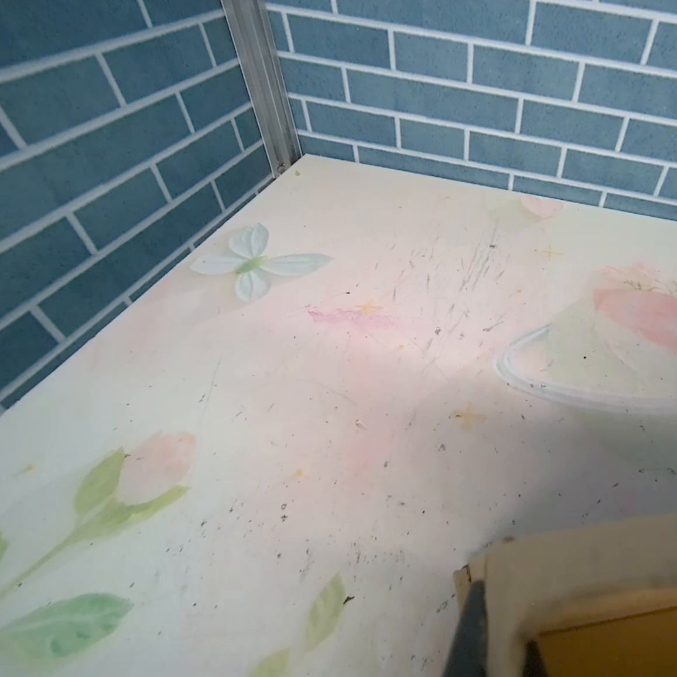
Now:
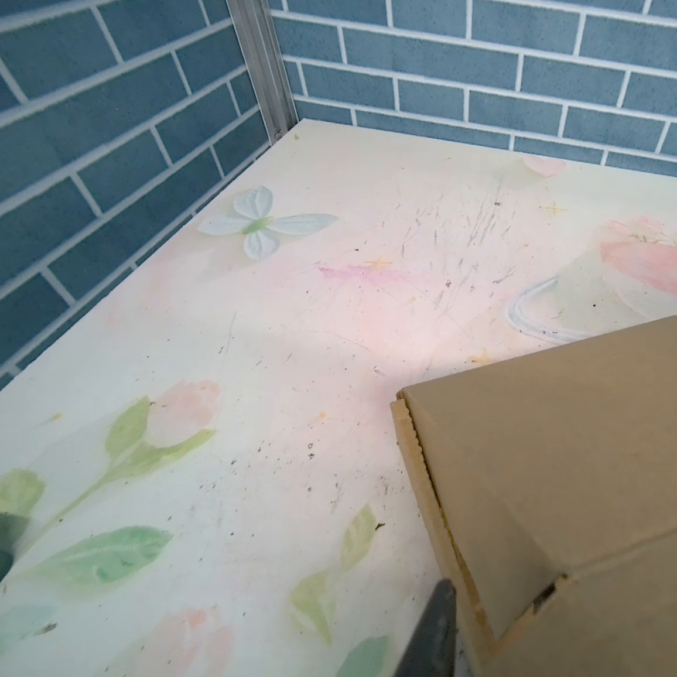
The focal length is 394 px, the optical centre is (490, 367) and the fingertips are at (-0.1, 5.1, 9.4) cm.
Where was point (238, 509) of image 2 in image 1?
[203, 577]
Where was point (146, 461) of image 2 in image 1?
[114, 520]
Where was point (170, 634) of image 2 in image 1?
out of view
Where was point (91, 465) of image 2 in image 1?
[57, 523]
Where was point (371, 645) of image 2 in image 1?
out of view
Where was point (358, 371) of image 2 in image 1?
[339, 424]
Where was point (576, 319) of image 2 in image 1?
[566, 372]
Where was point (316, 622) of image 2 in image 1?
out of view
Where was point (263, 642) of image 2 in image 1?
out of view
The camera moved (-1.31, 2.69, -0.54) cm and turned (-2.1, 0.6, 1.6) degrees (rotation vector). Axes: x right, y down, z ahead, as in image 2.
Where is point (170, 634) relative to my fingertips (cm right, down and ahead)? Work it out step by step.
Match in image 1: out of view, so can't triangulate
Estimated depth ≈ 17.9 cm
Right of the camera ≈ -14.6 cm
Down from the camera ≈ 11.3 cm
Offset = (right, down, depth) - fingertips = (-14.6, 11.3, 17.9) - (-0.1, 5.1, 9.4) = (-14.5, 6.2, 8.5) cm
Between the fingers? no
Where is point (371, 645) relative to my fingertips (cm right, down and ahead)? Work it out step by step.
Match in image 1: out of view, so can't triangulate
Estimated depth ≈ 18.2 cm
Right of the camera ≈ -5.5 cm
Down from the camera ≈ 11.9 cm
Offset = (right, down, depth) - fingertips = (-5.5, 11.9, 18.2) - (-0.1, 5.1, 9.4) = (-5.4, 6.8, 8.8) cm
Between the fingers? no
